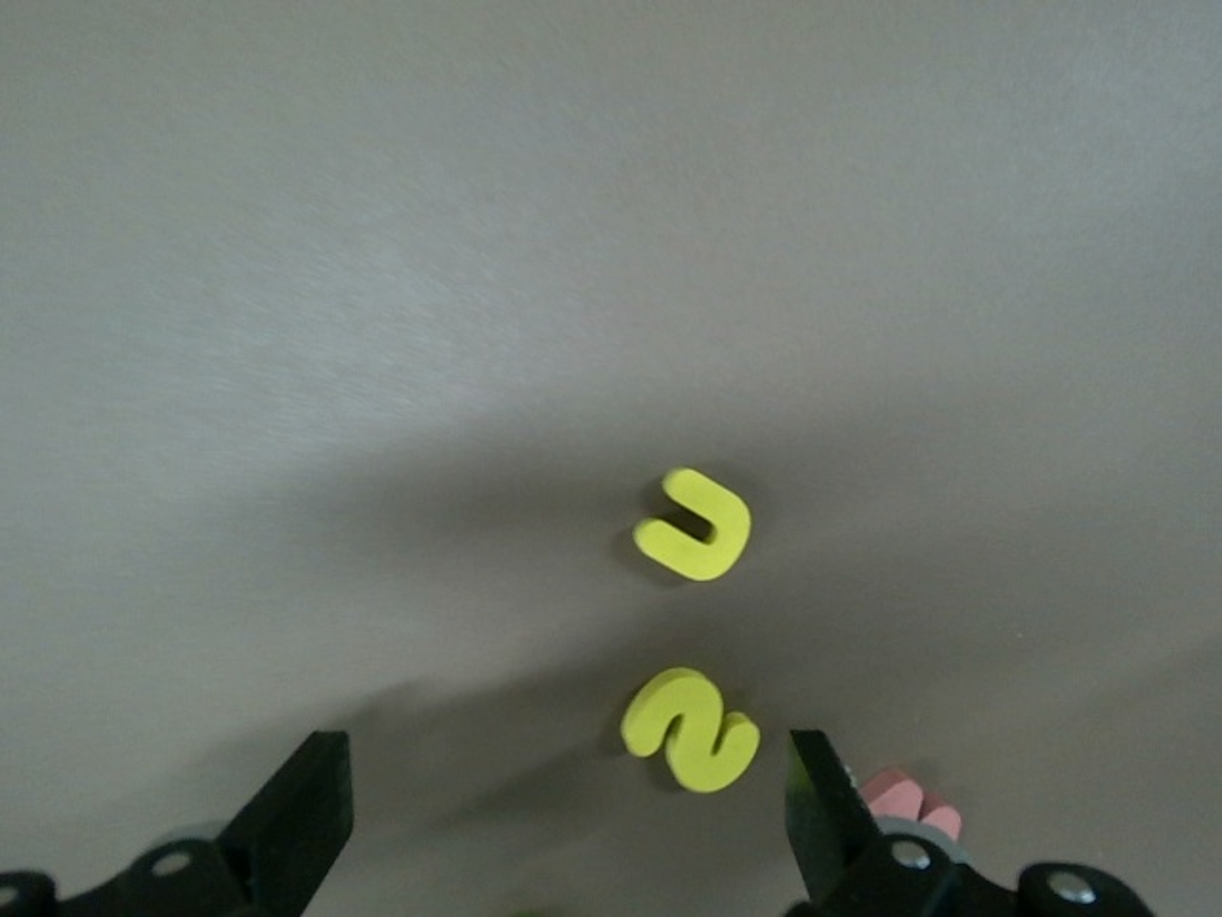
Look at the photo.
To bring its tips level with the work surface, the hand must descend 0.8 inches.
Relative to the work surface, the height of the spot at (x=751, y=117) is 0.0 inches.
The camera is 7.1 inches above the work surface.
